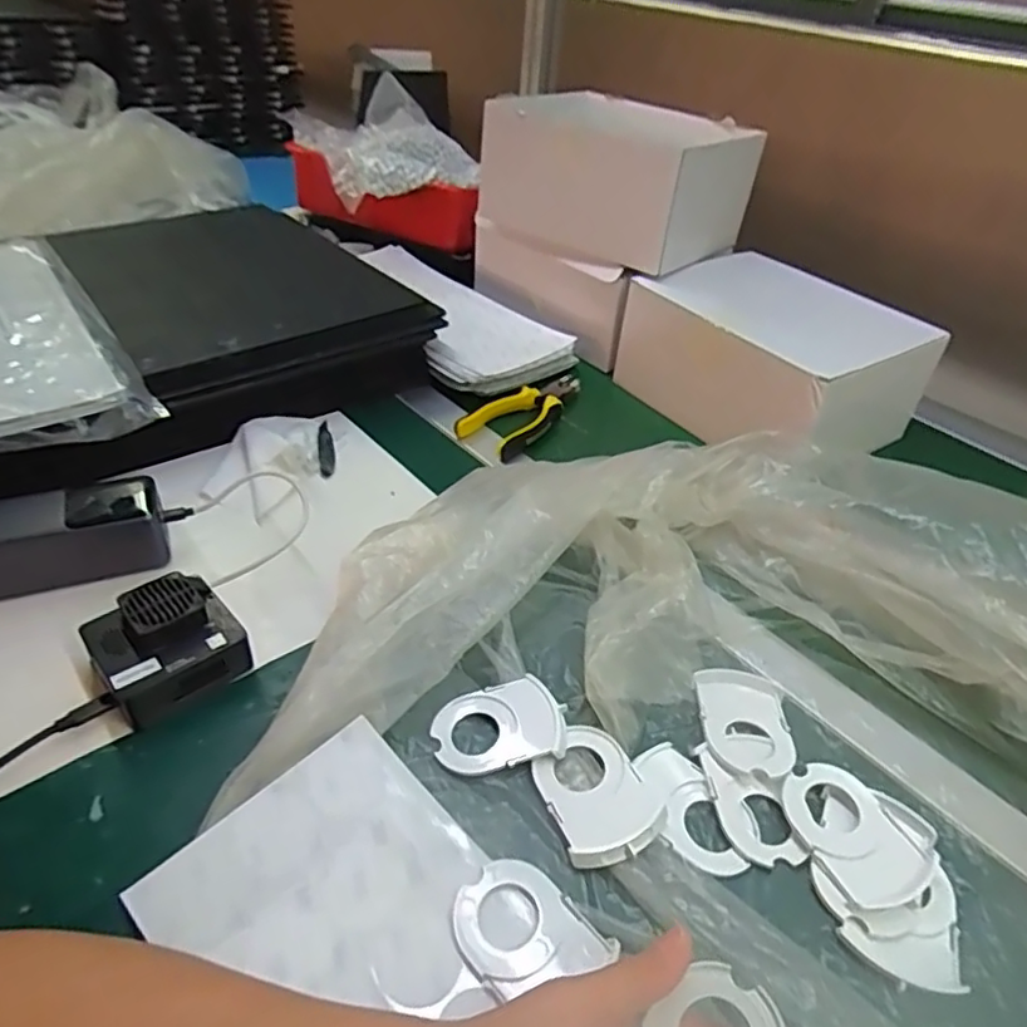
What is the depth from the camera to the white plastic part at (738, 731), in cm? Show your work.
Edge pixels: (744, 671), (744, 774)
True span across the line of sight ≈ 6.5 cm
Apparent span = 774 − 671 = 103 px
Focal length ≈ 720 px
Depth = focal length × true span / apparent span = 720 × 6.5 / 103 = 45.4 cm
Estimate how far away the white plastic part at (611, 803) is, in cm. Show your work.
Edge pixels: (568, 727), (631, 857)
True span across the line of sight ≈ 8.1 cm
Apparent span = √((631 − 568)² + (857 − 727)²) = 144 px
Depth = focal length × true span / apparent span = 720 × 8.1 / 144 = 40.5 cm
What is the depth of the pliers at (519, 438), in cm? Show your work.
Edge pixels: (458, 439), (576, 375)
True span across the line of sight ≈ 13.5 cm
Apparent span = √((576 − 458)² + (439 − 375)²) = 134 px
Depth = focal length × true span / apparent span = 720 × 13.5 / 134 = 72.5 cm
